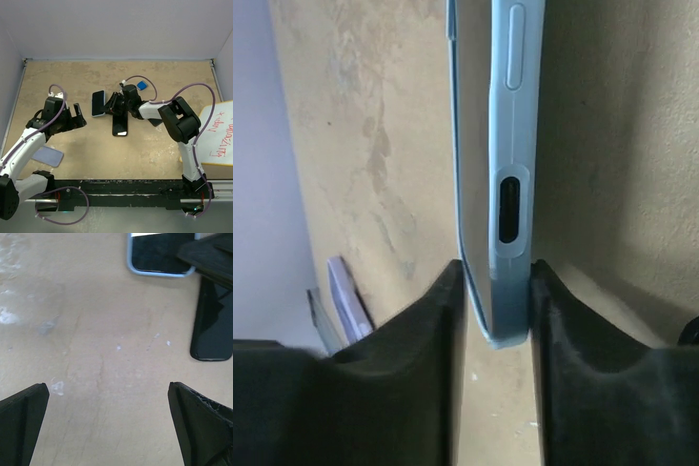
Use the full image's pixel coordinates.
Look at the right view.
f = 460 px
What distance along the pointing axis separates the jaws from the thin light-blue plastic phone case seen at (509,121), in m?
0.007 metres
